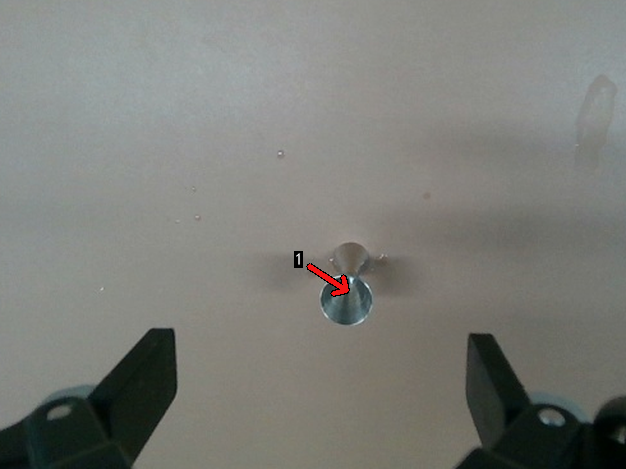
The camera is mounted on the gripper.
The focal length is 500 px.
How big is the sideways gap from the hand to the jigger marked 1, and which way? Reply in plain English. Lining my fingers up with the jigger marked 1 takes a sideways move of 0.2 inches to the right.
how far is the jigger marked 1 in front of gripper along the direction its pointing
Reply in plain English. The approach depth from the fingertips to the jigger marked 1 is about 11.4 inches.
